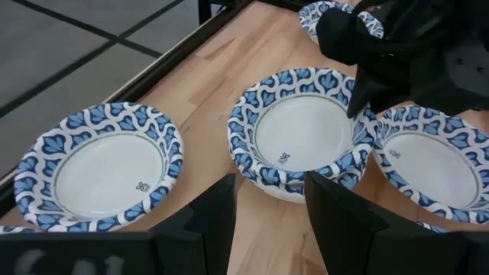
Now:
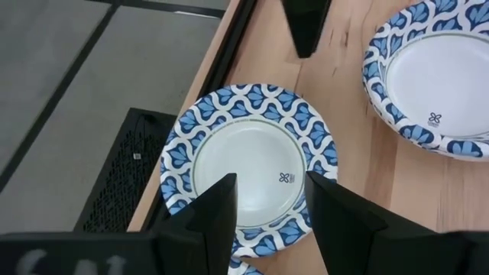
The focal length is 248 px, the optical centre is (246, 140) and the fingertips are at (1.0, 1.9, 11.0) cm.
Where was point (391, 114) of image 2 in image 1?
[232, 143]
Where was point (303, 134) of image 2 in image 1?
[167, 153]
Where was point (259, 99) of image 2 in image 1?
[143, 118]
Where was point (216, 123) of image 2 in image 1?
[104, 130]
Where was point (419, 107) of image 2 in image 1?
[276, 147]
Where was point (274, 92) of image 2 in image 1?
[155, 114]
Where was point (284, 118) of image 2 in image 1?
[159, 138]
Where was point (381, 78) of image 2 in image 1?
[245, 120]
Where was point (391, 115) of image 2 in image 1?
[231, 145]
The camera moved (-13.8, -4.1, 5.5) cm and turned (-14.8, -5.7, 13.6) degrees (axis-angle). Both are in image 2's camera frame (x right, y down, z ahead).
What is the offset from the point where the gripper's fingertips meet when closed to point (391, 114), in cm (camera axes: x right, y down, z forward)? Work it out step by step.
In image 1: (232, 143)
Lens distortion: small
Corrected for the turn = (232, 143) rotated by (14.8, 5.7, -13.6) degrees = (250, 79)
Disparity in x = 250 - 391 = -141 px
Pixels from centre = 250 - 246 = 4 px
Depth = (focal length · move right - pixels from centre · move ahead) / disparity = (248 · (-13.8) - 4 · 5.5) / (-141) = (-3422.4 - 22) / (-141) = -3444.4 / (-141) = 24.4 cm
Right of the camera = (x - centre x) · depth / focal length = (391 - 246) · 24.4 / 248 = 14.3 cm
Down from the camera = (y - centre y) · depth / focal length = (114 - 140) · 24.4 / 248 = -2.6 cm
Offset = (right, down, depth) - fingertips = (14.3, -2.6, 24.4) - (1.0, 1.9, 11.0) = (13.3, -4.5, 13.4) cm
Between the fingers? no
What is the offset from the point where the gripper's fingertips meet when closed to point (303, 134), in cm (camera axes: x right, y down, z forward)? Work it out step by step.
In image 1: (167, 153)
Lens distortion: small
Corrected for the turn = (167, 153) rotated by (14.8, 5.7, -13.6) degrees = (190, 105)
Disparity in x = 190 - 303 = -113 px
Pixels from centre = 190 - 246 = -56 px
Depth = (focal length · move right - pixels from centre · move ahead) / disparity = (248 · (-13.8) - (-56) · 5.5) / (-113) = (-3422.4 - (-308)) / (-113) = -3114.4 / (-113) = 27.6 cm
Right of the camera = (x - centre x) · depth / focal length = (303 - 246) · 27.6 / 248 = 6.3 cm
Down from the camera = (y - centre y) · depth / focal length = (134 - 140) · 27.6 / 248 = -0.7 cm
Offset = (right, down, depth) - fingertips = (6.3, -0.7, 27.6) - (1.0, 1.9, 11.0) = (5.3, -2.6, 16.6) cm
Between the fingers? no
